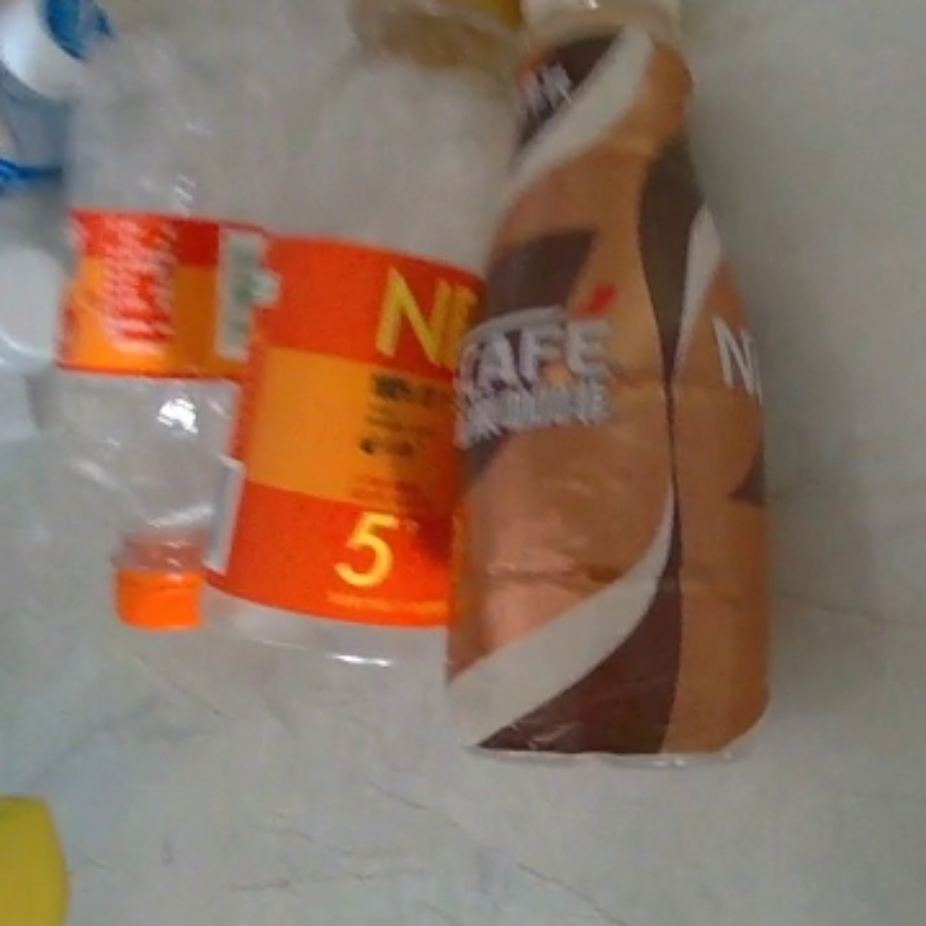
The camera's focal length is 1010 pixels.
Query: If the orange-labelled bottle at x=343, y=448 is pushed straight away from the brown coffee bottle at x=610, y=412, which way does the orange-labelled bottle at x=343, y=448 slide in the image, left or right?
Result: left
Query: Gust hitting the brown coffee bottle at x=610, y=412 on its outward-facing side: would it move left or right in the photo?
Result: left
